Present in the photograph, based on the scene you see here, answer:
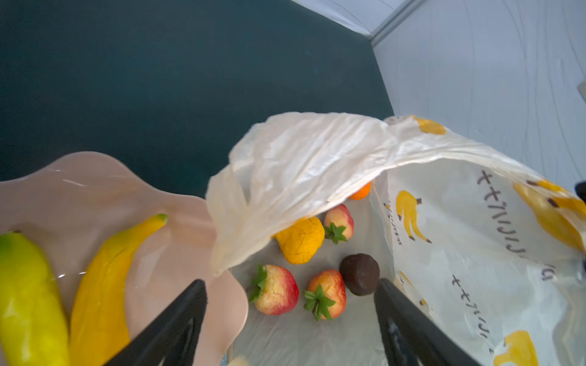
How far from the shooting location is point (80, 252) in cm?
18.0

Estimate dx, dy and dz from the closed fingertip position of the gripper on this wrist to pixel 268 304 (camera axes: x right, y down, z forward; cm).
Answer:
(-2.5, 8.4, 14.1)

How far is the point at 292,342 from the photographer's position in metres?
0.271

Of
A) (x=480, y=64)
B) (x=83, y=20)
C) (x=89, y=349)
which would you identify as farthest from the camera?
(x=480, y=64)

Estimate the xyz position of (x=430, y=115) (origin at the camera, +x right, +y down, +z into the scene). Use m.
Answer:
(0.398, -0.170, 0.581)

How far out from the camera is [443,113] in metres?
0.557

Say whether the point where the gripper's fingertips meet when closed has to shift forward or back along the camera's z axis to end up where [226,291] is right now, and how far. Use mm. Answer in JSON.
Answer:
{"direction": "forward", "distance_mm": 106}

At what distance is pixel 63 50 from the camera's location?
8.55 inches

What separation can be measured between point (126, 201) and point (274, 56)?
0.329 metres

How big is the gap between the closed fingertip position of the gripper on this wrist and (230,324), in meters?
0.136

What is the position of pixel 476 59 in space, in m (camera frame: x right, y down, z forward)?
(0.451, -0.272, 0.495)

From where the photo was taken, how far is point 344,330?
320 mm

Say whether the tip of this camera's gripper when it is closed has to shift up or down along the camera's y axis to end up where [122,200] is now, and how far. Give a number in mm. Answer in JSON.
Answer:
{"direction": "up", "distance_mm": 33}

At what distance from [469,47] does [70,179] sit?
763 millimetres

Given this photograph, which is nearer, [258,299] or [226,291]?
[226,291]

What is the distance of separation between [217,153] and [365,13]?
0.576 m

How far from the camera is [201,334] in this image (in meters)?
0.197

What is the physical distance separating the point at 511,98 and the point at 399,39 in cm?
32.5

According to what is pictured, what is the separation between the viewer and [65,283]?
0.174 meters

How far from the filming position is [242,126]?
1.018 feet

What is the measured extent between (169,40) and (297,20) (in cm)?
29.1

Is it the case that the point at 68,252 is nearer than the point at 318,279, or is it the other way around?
the point at 68,252

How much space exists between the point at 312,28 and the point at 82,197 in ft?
1.664

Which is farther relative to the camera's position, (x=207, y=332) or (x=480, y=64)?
(x=480, y=64)

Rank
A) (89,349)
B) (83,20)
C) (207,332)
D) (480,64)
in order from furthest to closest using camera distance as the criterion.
1. (480,64)
2. (83,20)
3. (207,332)
4. (89,349)

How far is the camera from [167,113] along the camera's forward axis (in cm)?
25.8

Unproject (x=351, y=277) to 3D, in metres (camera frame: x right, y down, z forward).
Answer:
(0.098, 0.148, 0.329)
